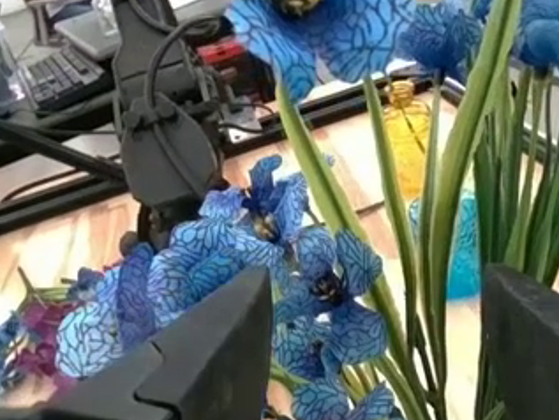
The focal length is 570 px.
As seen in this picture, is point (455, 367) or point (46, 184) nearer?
point (455, 367)

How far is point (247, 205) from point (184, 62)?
0.320 m

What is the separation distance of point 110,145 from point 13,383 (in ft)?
1.936

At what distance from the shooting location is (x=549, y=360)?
0.082m

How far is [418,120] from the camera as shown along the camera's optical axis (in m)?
0.639

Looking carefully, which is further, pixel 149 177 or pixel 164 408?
pixel 149 177

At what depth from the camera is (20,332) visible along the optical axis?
1.886 ft

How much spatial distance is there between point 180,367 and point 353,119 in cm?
85.7

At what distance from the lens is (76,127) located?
3.751 feet

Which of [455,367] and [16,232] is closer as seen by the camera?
[455,367]

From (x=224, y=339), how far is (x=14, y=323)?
0.573 m

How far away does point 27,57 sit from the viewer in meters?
1.407

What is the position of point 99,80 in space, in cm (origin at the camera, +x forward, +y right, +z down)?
(114.5, -35.1, -25.6)

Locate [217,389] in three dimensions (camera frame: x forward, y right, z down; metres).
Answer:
(0.074, -0.008, 0.023)

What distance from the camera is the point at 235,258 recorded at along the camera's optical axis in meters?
0.150

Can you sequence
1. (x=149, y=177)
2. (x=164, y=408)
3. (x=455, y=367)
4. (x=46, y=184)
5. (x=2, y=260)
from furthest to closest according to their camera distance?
(x=46, y=184) > (x=2, y=260) > (x=455, y=367) > (x=149, y=177) > (x=164, y=408)

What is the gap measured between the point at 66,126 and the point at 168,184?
2.679 feet

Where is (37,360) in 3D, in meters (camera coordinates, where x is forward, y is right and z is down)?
(0.564, -0.229, 0.143)

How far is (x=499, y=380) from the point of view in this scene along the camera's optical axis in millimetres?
102

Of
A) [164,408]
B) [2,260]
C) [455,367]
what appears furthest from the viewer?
[2,260]

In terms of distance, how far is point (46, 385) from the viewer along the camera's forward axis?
568 mm

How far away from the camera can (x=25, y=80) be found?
1.301 meters

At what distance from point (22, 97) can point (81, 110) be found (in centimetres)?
19.6
